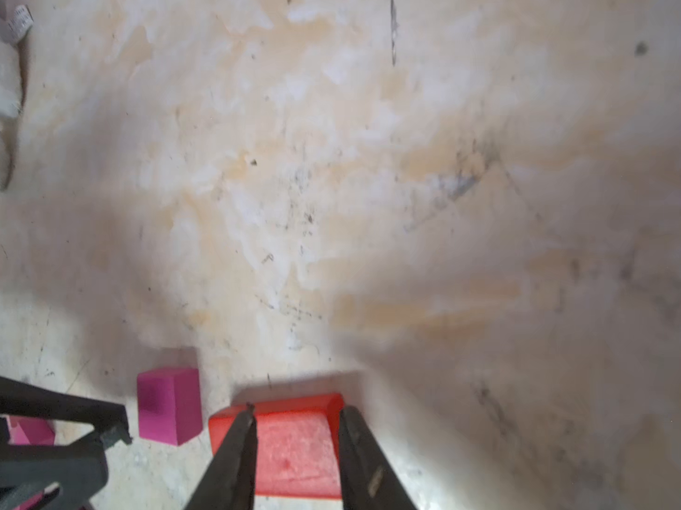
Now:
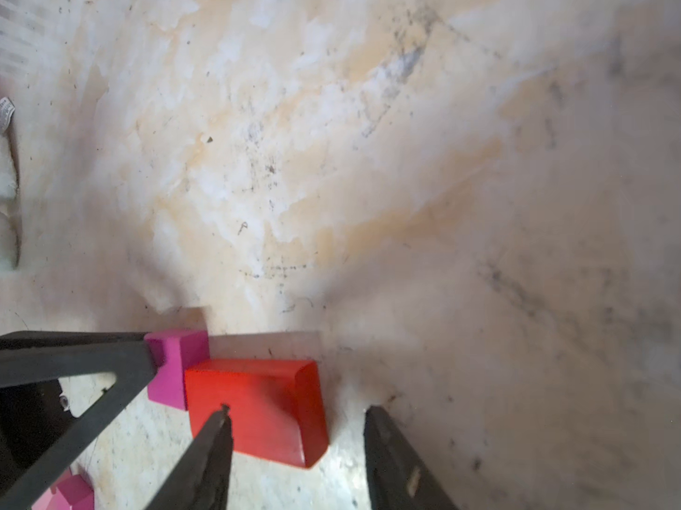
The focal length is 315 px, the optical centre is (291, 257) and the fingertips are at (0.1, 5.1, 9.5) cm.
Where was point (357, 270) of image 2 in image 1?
[367, 340]
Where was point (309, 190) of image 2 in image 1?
[341, 253]
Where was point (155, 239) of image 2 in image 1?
[174, 229]
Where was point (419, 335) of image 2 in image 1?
[407, 414]
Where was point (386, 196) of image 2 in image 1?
[410, 289]
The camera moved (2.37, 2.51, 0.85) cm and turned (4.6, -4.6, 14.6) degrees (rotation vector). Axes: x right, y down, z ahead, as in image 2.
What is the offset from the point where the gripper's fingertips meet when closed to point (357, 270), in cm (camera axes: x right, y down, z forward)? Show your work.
Match in image 1: (367, 340)
Lens distortion: small
Corrected for the turn = (367, 340) rotated by (-4.6, 4.6, -14.6) degrees = (419, 343)
Disparity in y = 343 - 270 = 73 px
Pixels from centre = 343 - 257 = 86 px
Depth = (focal length * move down - pixels from centre * move ahead) / disparity = (315 * 2.51 - 86 * 0.85) / 73 = (790.65 - 73.1) / 73 = 717.55 / 73 = 9.8 cm
Right of the camera = (x - centre x) * depth / focal length = (357 - 291) * 9.8 / 315 = 2.1 cm
Down from the camera = (y - centre y) * depth / focal length = (270 - 257) * 9.8 / 315 = 0.4 cm
Offset = (right, down, depth) - fingertips = (2.1, 0.4, 9.8) - (0.1, 5.1, 9.5) = (2.0, -4.7, 0.3) cm
Is that point where the fingertips would close? no
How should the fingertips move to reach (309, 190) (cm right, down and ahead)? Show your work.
Match in image 1: (341, 253)
Lens distortion: small
Corrected for the turn = (341, 253) rotated by (-4.6, 4.6, -14.6) degrees = (368, 262)
Disparity in y = 262 - 190 = 72 px
Pixels from centre = 262 - 257 = 5 px
Depth = (focal length * move down - pixels from centre * move ahead) / disparity = (315 * 2.51 - 5 * 0.85) / 72 = (790.65 - 4.25) / 72 = 786.4 / 72 = 10.9 cm
Right of the camera = (x - centre x) * depth / focal length = (309 - 291) * 10.9 / 315 = 0.6 cm
Down from the camera = (y - centre y) * depth / focal length = (190 - 257) * 10.9 / 315 = -2.3 cm
Offset = (right, down, depth) - fingertips = (0.6, -2.3, 10.9) - (0.1, 5.1, 9.5) = (0.5, -7.4, 1.4) cm
Is that point where the fingertips would close? no
